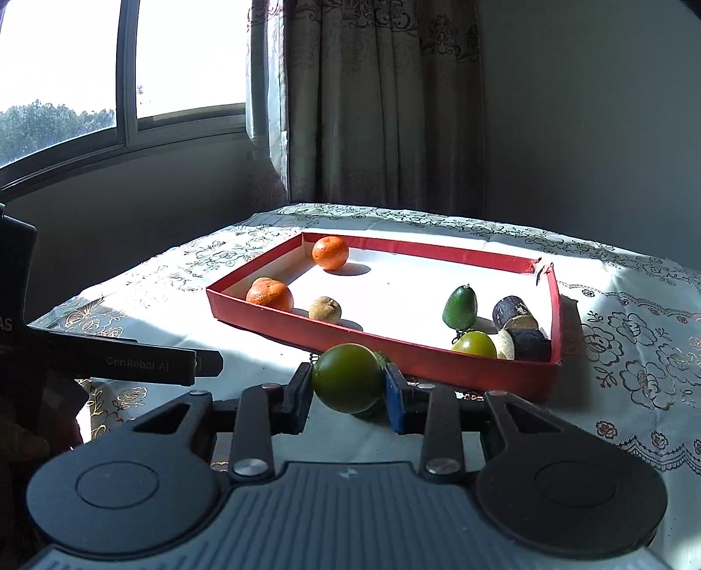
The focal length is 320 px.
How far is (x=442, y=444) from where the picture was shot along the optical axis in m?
0.063

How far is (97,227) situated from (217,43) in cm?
66.4

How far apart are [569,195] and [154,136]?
1.416m

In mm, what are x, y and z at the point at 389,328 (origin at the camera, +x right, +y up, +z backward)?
(39, -33, -297)

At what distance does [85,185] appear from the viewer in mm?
658

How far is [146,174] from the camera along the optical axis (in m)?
0.758

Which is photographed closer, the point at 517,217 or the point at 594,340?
the point at 594,340

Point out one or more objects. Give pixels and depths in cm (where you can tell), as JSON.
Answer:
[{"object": "red tray", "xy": [394, 350], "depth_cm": 22.8}, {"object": "green avocado", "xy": [459, 305], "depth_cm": 27.8}, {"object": "tablecloth", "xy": [635, 350]}, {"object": "round green fruit", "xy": [348, 378], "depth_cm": 11.9}, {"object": "brown fruit", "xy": [325, 309], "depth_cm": 28.5}]

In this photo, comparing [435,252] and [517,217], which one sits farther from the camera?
[517,217]

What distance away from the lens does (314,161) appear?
82.3cm

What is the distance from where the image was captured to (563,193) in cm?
101.6

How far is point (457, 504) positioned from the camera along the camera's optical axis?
46 mm

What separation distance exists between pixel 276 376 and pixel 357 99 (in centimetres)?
83.4

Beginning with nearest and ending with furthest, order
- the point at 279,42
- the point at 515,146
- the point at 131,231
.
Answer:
the point at 279,42 < the point at 131,231 < the point at 515,146

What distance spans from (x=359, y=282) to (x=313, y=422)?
20.4 centimetres

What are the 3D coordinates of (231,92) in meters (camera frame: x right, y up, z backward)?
(-0.352, 0.613, -0.825)

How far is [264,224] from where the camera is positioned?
64.8 centimetres

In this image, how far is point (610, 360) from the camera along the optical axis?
0.223 meters
